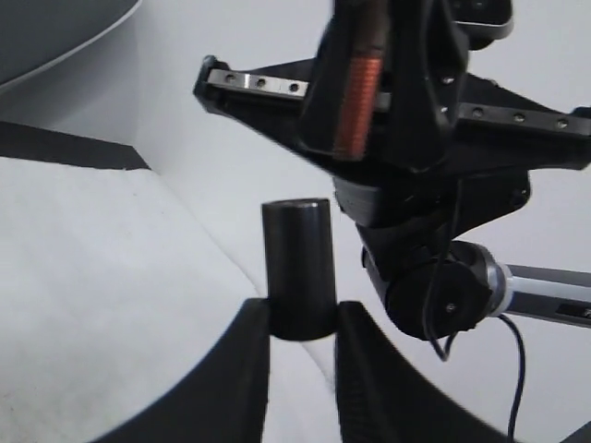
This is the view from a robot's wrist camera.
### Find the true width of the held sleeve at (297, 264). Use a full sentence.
The held sleeve at (297, 264) measures 1.7 centimeters across.

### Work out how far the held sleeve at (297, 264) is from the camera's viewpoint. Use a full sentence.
The held sleeve at (297, 264) is at a depth of 11.0 centimeters.

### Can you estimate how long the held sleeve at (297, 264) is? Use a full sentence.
The estimate for the length of the held sleeve at (297, 264) is 3.4 centimeters.

